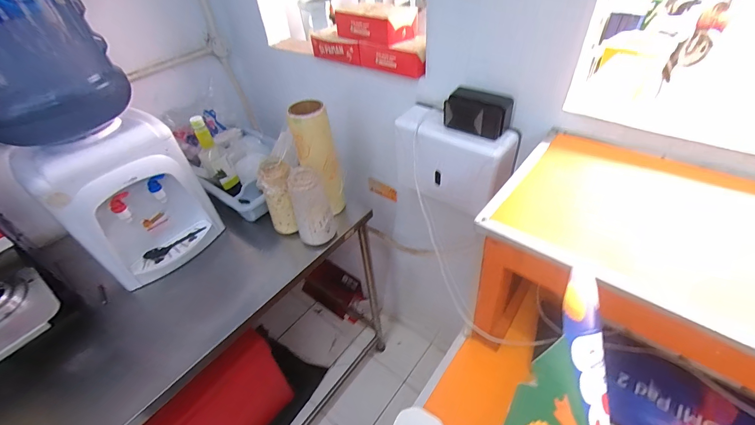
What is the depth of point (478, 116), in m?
0.650
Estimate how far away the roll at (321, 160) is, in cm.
90.8
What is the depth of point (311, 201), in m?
0.807
